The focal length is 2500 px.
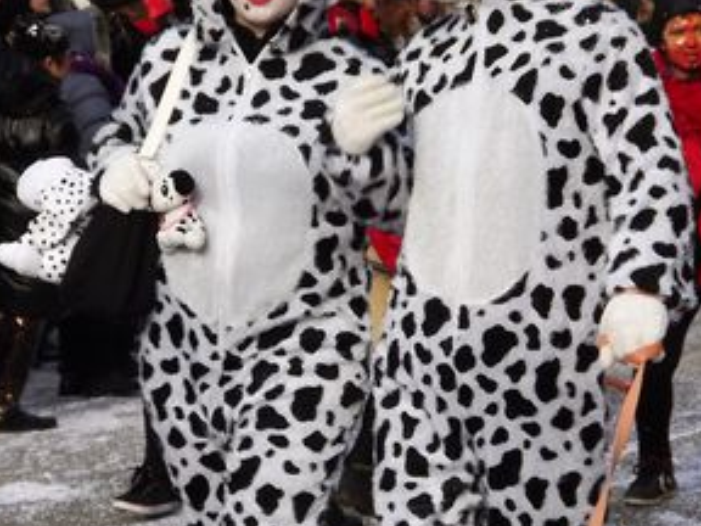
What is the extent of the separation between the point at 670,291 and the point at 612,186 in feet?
0.95

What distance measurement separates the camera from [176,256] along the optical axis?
532cm

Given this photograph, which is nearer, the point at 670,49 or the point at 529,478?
the point at 529,478

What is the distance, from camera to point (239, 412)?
5.28 metres

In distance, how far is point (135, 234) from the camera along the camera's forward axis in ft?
17.4

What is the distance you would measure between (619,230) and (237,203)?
0.81 metres

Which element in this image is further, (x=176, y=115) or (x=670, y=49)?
(x=670, y=49)

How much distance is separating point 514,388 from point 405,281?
1.14 ft

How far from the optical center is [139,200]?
5.27 meters

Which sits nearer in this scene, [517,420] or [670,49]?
[517,420]

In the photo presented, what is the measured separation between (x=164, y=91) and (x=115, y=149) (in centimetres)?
17

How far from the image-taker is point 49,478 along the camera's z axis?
32.2 feet

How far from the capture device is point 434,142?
5.19 m

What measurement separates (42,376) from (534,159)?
7877 mm

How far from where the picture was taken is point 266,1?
5286mm

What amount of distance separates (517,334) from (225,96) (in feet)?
2.69

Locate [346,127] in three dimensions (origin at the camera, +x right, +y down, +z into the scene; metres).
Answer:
(-0.01, -0.27, 5.08)

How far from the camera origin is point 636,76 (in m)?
5.09

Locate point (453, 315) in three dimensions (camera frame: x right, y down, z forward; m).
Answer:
(0.21, 0.11, 5.12)

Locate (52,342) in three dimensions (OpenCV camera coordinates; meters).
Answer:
(-1.63, 0.43, 13.66)

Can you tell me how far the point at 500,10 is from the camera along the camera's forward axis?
520cm
